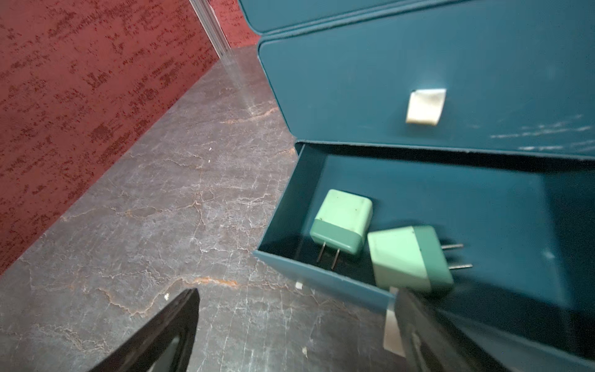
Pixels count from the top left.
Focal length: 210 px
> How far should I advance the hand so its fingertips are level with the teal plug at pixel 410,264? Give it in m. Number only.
0.04
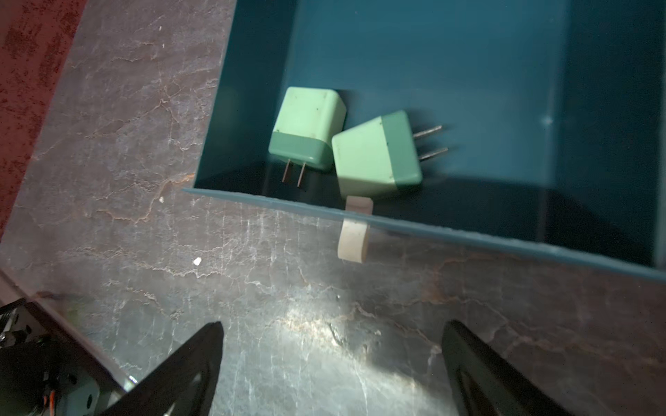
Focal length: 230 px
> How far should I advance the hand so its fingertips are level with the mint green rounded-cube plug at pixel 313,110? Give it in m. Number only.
0.10
